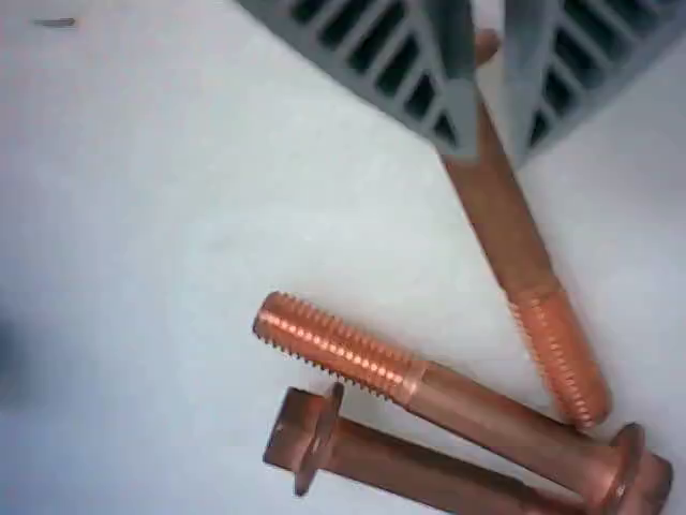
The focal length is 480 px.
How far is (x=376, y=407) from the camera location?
0.523ft

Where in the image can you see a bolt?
(536, 311)
